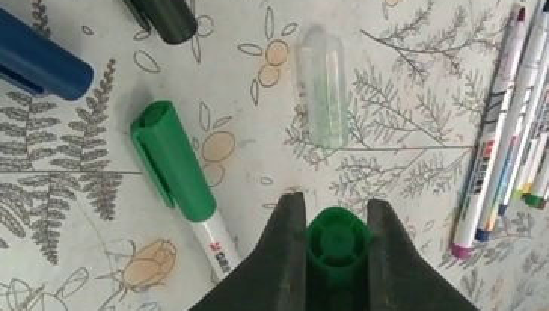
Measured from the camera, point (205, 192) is 21 cm away.
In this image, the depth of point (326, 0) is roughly 22 cm.
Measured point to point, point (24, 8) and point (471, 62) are 20 cm apart.
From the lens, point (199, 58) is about 20 cm away.
